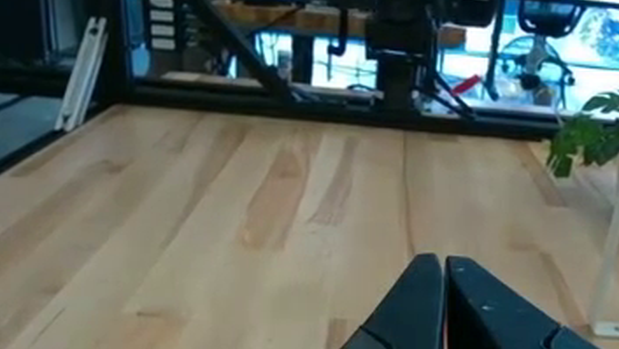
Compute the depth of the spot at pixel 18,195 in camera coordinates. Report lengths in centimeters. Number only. 53.5
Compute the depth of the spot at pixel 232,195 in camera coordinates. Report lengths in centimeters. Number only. 54.9
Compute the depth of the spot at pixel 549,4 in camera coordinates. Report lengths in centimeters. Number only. 302.4
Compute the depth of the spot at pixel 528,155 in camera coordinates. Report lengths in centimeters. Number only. 68.4
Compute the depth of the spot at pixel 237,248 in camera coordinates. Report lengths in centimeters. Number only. 46.2
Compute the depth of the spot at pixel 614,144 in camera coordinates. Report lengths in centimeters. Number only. 48.6
